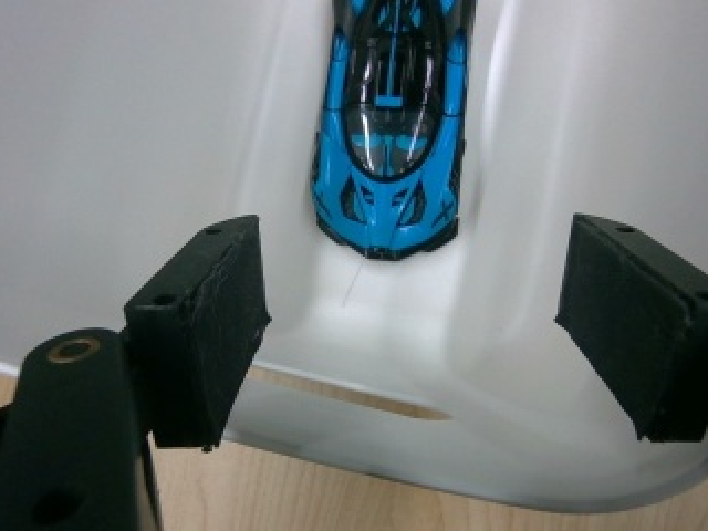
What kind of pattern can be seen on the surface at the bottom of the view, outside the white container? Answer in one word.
Woodgrain
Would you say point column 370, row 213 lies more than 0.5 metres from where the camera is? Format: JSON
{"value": false}
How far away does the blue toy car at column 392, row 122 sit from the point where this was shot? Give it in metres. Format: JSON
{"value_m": 0.194}
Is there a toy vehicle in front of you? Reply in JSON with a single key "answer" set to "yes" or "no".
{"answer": "yes"}
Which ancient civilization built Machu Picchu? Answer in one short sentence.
The Inca civilization built Machu Picchu.
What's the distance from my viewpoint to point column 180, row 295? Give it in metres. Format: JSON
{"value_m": 0.076}
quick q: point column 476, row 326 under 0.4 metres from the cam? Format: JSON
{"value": true}
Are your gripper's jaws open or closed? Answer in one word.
Open
